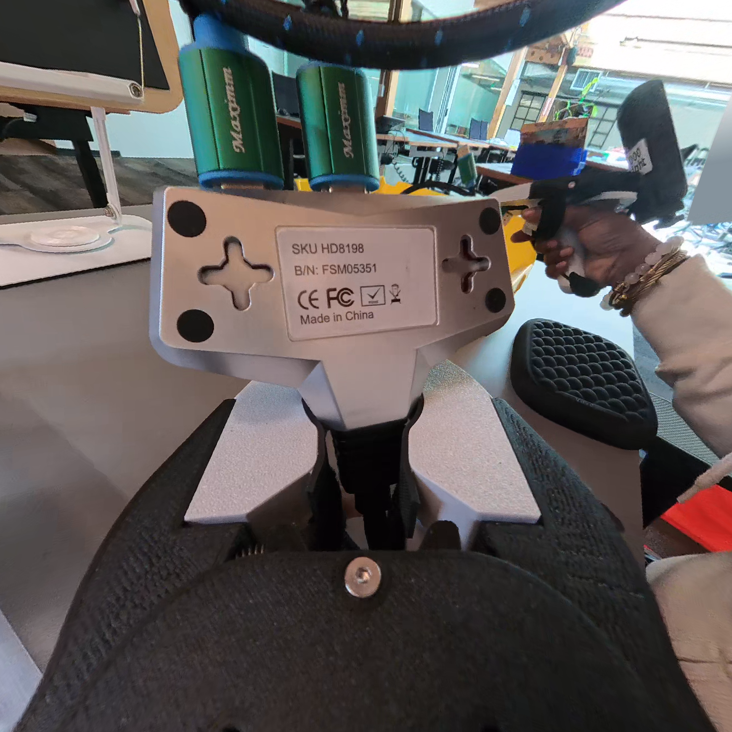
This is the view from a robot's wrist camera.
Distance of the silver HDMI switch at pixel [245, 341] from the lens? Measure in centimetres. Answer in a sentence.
It's roughly 6.9 centimetres from the lens.
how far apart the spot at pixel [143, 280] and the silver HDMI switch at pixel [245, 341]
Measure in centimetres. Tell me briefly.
roughly 36.2 centimetres
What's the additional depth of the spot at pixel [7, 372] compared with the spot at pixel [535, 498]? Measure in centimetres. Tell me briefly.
Estimated 15.4 centimetres.
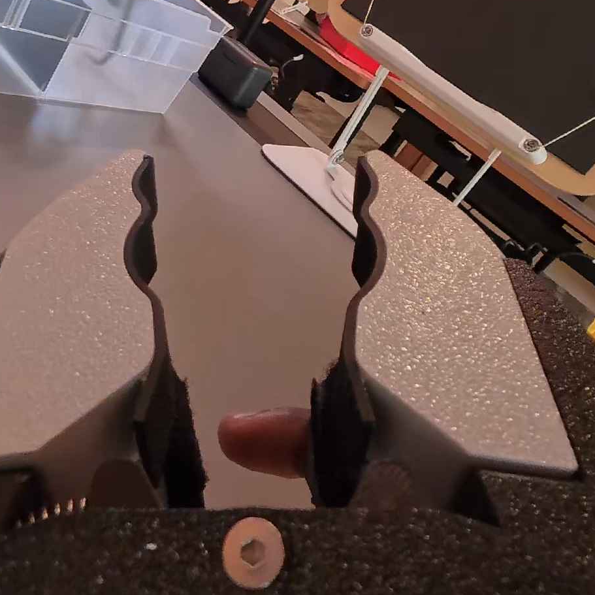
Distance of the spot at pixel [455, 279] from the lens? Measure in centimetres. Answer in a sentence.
It's roughly 9.1 centimetres from the lens.
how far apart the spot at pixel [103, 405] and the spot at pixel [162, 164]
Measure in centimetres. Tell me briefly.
roughly 35.1 centimetres
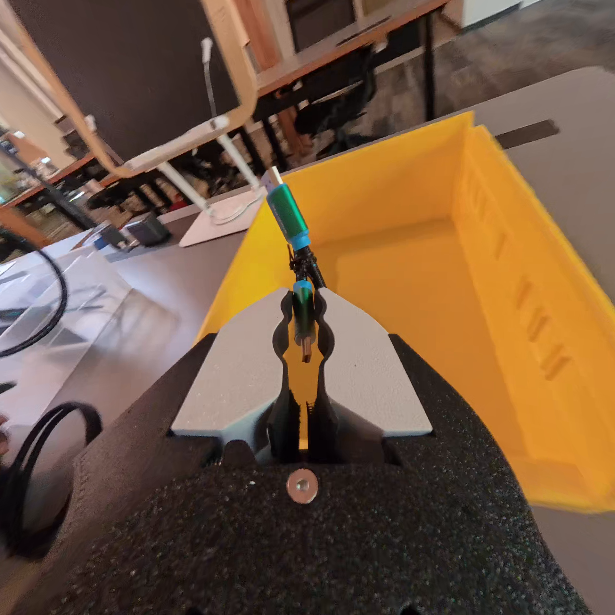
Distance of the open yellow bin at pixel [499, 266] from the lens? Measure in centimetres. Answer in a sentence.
It's roughly 18.9 centimetres from the lens.
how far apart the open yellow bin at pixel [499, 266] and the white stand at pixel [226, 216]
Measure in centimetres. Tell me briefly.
roughly 50.1 centimetres
